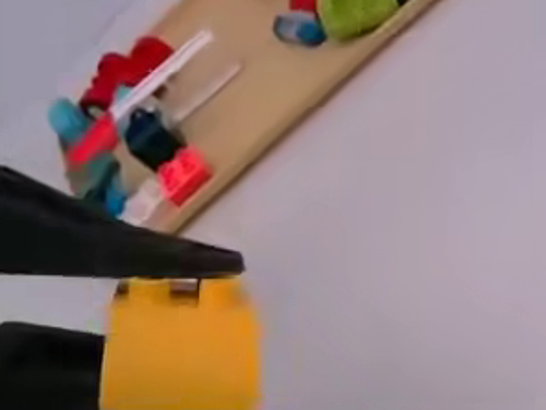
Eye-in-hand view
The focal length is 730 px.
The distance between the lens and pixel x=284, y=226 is 43 centimetres.
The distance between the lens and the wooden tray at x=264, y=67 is 55 centimetres.
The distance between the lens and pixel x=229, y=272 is 17 centimetres.
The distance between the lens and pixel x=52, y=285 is 56 centimetres.
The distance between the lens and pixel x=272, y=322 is 39 centimetres.
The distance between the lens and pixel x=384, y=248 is 38 centimetres.
